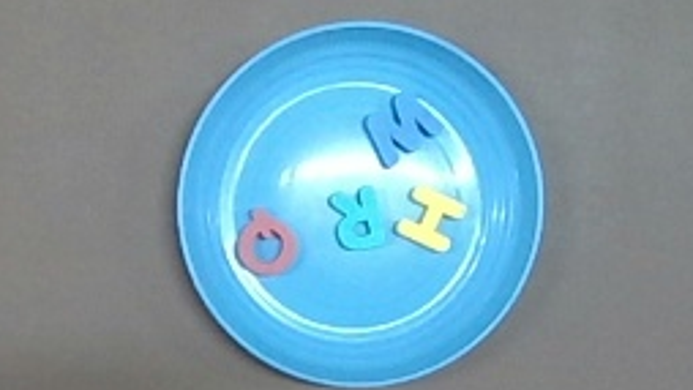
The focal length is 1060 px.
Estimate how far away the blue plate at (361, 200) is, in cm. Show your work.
True size ≈ 19.6 cm
Opposite edges: (178, 204), (541, 204)
Size in the image = 541 - 178 = 363 px
Distance = focal length × true size / size in the image = 1060 × 19.6 / 363 = 57.2 cm
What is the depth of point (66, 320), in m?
0.603
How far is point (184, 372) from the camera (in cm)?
60.4
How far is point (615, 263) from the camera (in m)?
0.589
